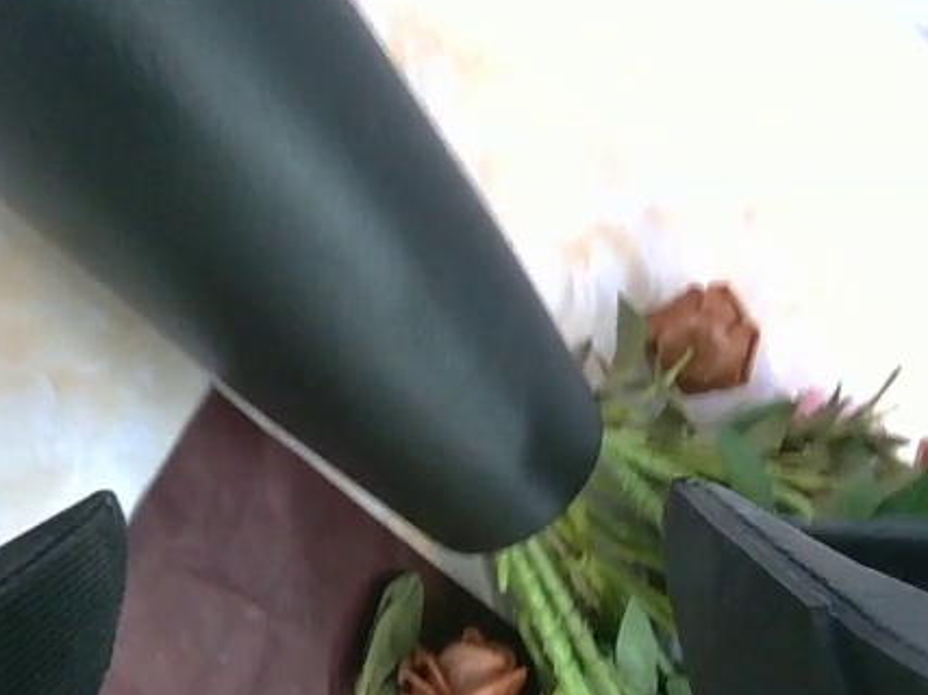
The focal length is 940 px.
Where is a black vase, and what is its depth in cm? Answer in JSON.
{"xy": [101, 22], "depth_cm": 17.4}
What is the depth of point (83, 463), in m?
0.255
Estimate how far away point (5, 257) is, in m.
0.244
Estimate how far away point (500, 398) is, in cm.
25.0
